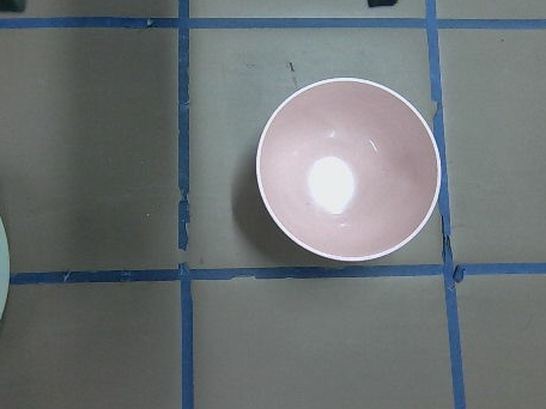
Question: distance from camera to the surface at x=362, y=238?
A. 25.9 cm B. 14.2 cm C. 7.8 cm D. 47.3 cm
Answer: D

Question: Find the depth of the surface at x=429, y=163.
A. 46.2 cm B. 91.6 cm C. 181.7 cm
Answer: A

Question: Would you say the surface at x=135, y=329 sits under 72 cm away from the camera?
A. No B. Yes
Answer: B

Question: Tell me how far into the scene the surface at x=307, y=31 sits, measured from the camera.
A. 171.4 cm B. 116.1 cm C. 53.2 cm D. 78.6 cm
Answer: C

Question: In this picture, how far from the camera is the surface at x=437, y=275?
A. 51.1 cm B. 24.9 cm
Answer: A

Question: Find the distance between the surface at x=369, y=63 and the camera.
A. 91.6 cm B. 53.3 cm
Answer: B

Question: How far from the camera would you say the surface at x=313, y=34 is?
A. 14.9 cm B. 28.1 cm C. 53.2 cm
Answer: C

